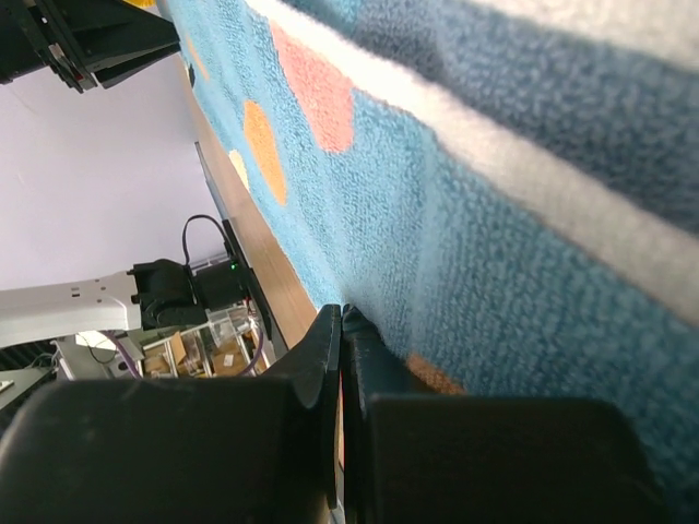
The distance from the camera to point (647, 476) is 31 mm.
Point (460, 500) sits 29 mm from the camera.
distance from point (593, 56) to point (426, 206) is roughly 35 mm
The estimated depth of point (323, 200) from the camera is 127 mm.
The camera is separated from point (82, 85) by 347 mm.
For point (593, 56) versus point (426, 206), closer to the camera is point (593, 56).
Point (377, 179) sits 88 mm from the camera.
